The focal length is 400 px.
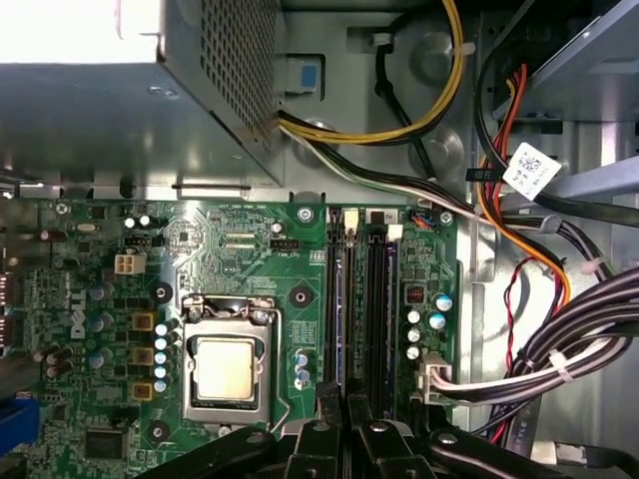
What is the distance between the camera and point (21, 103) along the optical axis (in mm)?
89

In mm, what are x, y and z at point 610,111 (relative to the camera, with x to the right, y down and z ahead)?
(141, -64, 189)

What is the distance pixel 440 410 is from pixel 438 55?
7.22 inches

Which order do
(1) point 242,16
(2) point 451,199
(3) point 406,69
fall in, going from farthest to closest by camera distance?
(3) point 406,69 → (2) point 451,199 → (1) point 242,16

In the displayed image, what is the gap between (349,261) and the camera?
200 millimetres

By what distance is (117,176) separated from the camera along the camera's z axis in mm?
190

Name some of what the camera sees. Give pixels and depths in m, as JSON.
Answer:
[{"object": "processor socket", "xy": [225, 367], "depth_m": 0.202}, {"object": "ram", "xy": [338, 308], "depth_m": 0.199}]

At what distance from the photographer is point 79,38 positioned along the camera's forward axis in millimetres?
68

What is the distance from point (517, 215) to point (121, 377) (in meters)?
0.218

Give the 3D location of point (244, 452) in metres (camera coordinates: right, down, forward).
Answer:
(-0.018, 0.050, 0.094)

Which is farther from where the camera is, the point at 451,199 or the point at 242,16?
the point at 451,199

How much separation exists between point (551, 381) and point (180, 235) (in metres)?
0.179

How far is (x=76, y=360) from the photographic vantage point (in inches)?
8.35

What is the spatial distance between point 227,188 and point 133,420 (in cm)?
13.3

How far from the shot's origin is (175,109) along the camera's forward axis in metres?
0.091

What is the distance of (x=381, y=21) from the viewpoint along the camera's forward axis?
21.5cm

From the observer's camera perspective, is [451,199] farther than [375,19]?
No

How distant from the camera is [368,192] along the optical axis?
210mm
